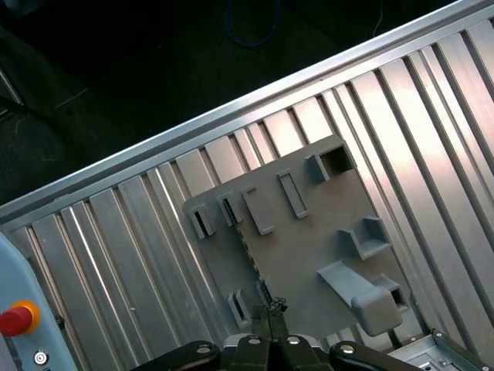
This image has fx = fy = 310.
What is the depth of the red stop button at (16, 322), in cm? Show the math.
Actual size ≈ 2.9 cm
Opposite edges: (16, 307), (16, 335)
Apparent size = 335 - 307 = 28 px
Depth = focal length * actual size / apparent size = 310 * 2.9 / 28 = 32.1 cm
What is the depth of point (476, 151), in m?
0.370
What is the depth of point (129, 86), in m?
1.195
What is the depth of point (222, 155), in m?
0.379
